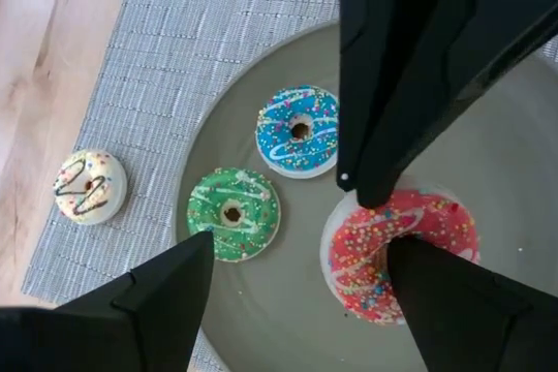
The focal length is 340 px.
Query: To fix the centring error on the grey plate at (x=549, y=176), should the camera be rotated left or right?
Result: right
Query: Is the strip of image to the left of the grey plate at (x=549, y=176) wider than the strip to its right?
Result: yes
